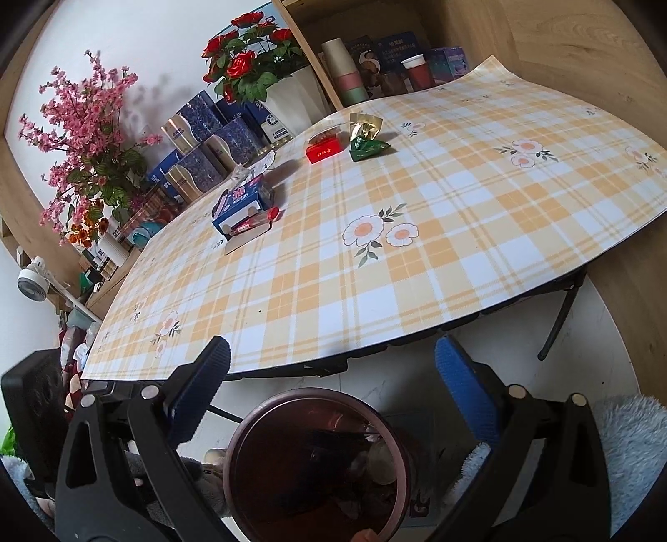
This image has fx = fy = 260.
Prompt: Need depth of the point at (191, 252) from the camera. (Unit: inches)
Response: 15.7 inches

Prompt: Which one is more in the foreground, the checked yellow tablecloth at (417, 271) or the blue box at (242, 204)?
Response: the checked yellow tablecloth

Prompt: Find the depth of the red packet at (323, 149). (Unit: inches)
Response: 15.1 inches

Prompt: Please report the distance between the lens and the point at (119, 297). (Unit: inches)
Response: 20.3 inches

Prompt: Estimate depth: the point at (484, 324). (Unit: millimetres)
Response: 569 millimetres

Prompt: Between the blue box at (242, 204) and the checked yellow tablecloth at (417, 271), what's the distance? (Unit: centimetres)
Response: 24.5 centimetres

